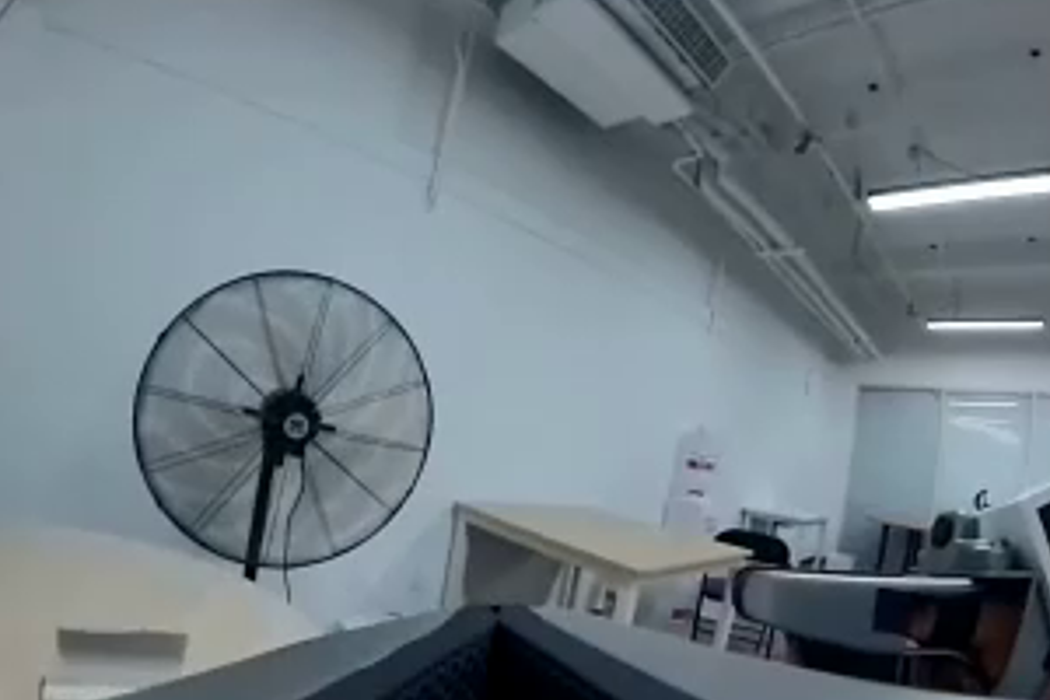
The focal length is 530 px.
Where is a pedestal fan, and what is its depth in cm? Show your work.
Position in the image: (281, 369)
Endpoints: (169, 513), (398, 322)
Size in the image = √((398 - 169)² + (513 - 322)²) = 298 px
Real size ≈ 80.0 cm
Distance from the camera = focal length × real size / size in the image = 530 × 80.0 / 298 = 142.3 cm
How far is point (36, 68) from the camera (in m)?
1.360
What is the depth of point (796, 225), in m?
4.322
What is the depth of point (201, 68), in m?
1.732
